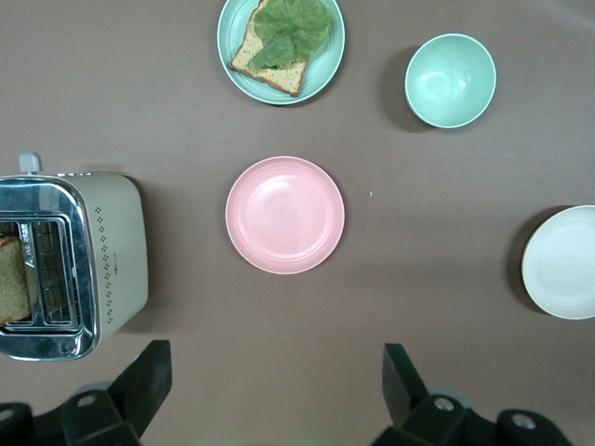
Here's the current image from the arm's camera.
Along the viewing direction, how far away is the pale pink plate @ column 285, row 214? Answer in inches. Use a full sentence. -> The pale pink plate @ column 285, row 214 is at a depth of 24.6 inches.
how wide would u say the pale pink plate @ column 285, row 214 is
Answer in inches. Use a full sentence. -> The span of the pale pink plate @ column 285, row 214 from edge to edge is 8.0 inches.
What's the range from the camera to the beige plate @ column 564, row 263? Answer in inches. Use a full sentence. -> The estimated depth of the beige plate @ column 564, row 263 from the camera is 23.9 inches.
